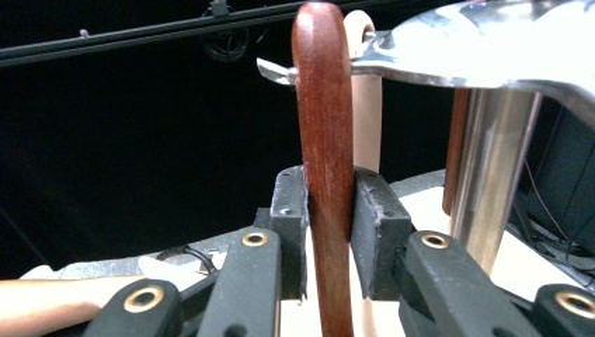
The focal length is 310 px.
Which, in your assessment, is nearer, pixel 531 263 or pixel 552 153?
pixel 531 263

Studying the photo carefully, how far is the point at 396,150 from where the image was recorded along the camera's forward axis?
4.608 ft

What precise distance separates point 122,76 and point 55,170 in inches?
17.50

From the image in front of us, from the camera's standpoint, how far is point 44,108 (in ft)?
3.186

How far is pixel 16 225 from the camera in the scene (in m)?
1.156

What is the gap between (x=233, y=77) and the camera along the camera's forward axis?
1.061 metres

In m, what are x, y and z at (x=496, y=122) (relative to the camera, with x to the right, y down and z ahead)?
(0.063, -0.014, 0.096)

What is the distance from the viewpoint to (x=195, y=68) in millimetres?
1012

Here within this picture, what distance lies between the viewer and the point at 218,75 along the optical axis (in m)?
1.042

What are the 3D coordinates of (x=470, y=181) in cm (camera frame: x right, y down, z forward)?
(6.1, 0.5, 10.6)

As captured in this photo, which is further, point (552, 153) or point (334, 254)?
point (552, 153)

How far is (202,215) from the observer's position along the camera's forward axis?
132.3cm

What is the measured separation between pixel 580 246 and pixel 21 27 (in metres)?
2.076

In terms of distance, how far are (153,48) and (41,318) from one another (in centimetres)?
81.7

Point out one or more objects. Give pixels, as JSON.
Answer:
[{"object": "brown handle", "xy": [326, 153]}, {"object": "pale handle", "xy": [365, 106]}]

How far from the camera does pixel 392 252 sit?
7.4 centimetres

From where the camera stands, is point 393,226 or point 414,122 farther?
point 414,122

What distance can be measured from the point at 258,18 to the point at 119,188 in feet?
2.684
